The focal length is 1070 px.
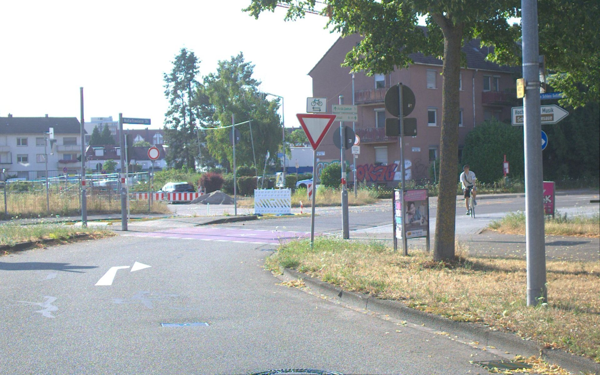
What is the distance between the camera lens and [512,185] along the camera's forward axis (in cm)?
6628

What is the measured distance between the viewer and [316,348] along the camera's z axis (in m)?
9.60

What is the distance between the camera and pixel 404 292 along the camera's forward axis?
42.5 feet

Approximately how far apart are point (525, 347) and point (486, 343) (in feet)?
2.30

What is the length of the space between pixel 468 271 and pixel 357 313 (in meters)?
4.04

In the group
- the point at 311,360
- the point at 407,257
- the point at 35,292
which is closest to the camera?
the point at 311,360

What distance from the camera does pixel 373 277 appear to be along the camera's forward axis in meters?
15.3

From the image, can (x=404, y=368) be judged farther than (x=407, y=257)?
No

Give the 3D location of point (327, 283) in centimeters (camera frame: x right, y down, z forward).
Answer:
(41, 136, 1465)

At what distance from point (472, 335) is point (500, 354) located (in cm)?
73

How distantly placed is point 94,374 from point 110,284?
7.60 m

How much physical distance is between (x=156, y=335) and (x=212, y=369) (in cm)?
213

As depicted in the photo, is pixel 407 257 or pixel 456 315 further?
pixel 407 257

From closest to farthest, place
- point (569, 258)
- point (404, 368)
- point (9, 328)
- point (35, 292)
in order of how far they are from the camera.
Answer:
point (404, 368) → point (9, 328) → point (35, 292) → point (569, 258)

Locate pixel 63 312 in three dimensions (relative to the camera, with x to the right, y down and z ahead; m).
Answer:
(-2.73, 1.49, 12.46)

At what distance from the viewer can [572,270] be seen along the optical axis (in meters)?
15.3

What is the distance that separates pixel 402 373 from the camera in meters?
8.42

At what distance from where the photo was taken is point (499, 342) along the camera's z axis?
369 inches

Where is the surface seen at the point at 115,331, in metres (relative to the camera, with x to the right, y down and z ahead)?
(-1.86, 1.49, 10.89)

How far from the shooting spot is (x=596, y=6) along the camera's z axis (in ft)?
43.8

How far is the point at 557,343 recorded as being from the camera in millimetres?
8839

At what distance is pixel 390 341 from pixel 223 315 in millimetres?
2755

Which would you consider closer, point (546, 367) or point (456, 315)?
point (546, 367)
